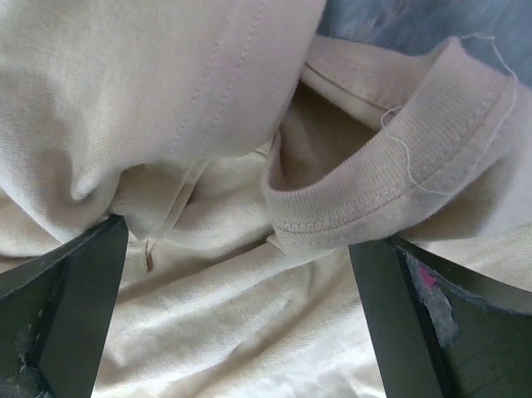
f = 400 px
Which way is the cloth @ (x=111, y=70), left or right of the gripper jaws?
left
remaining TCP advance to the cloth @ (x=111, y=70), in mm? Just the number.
15
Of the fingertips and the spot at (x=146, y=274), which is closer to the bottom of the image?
the spot at (x=146, y=274)
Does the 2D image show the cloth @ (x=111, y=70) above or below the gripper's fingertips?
above
